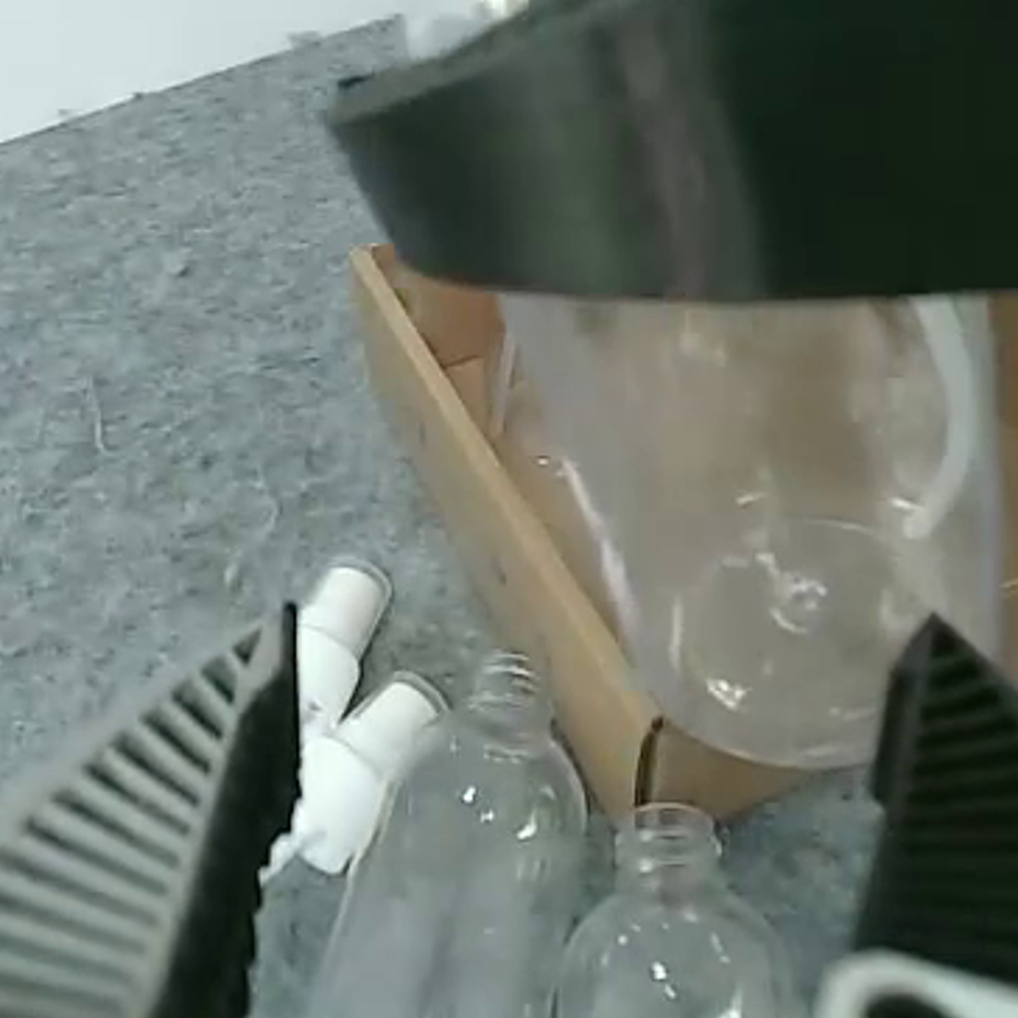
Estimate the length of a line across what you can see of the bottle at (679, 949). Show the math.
Real span ~ 3.8 cm
Endpoints: (569, 949), (781, 949)
Span in pixels = 781 - 569 = 212 px
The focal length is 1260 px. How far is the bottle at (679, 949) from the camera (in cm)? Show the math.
Depth = focal length * real span / span in pixels = 1260 * 3.8 / 212 = 22.6 cm
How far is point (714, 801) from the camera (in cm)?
23.8
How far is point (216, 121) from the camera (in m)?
0.426
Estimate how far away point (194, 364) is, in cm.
34.3
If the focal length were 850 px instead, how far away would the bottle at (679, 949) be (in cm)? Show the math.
Depth = focal length * real span / span in pixels = 850 * 3.8 / 212 = 15.2 cm
